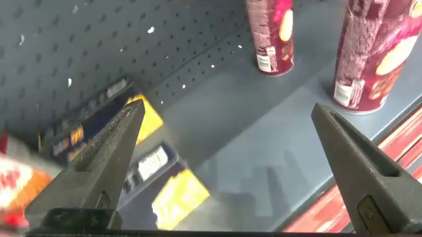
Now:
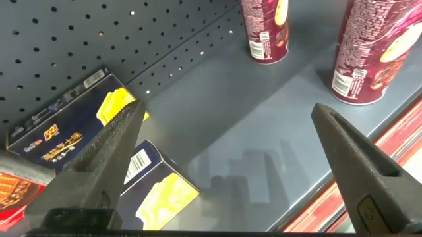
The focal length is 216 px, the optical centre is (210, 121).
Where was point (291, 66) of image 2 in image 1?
[297, 78]
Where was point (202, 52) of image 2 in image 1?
[212, 66]
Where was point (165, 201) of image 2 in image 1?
[179, 198]
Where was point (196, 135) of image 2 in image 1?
[207, 142]
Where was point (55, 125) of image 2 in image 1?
[81, 130]
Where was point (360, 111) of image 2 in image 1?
[361, 120]
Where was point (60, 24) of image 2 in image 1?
[90, 40]
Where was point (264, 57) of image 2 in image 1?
[271, 70]
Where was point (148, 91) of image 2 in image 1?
[162, 101]
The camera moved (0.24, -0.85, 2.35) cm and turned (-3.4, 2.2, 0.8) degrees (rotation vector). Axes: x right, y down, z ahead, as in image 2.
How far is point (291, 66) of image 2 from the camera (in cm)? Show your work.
In image 1: (297, 78)
Lens distortion: small
Corrected for the turn = (297, 78) rotated by (3.4, -2.2, -0.8) degrees = (288, 64)
Shift in x = 288 - 291 = -3 px, too small to triangulate
Depth ≈ 34.0 cm
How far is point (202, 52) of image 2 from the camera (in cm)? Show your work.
In image 1: (212, 66)
Lens distortion: small
Corrected for the turn = (212, 66) rotated by (3.4, -2.2, -0.8) degrees = (203, 52)
Shift in x = 203 - 202 = 1 px, too small to triangulate
Depth ≈ 38.2 cm
